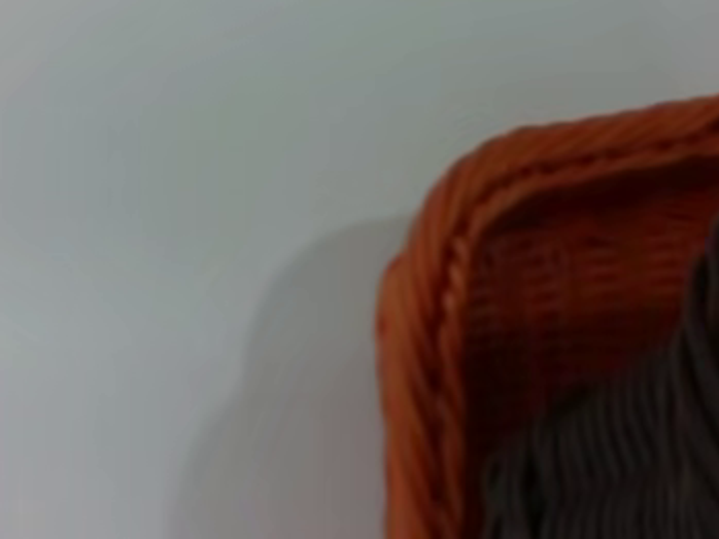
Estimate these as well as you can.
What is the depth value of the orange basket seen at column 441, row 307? It's roughly 0.262 meters from the lens.
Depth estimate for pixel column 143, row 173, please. That's 0.326 meters.
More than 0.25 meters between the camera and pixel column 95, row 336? Yes
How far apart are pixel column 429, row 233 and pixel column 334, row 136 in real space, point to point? Somewhere around 0.089 meters.
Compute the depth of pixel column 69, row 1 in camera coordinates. The depth is 0.315 meters.
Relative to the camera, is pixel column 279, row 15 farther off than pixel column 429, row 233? Yes
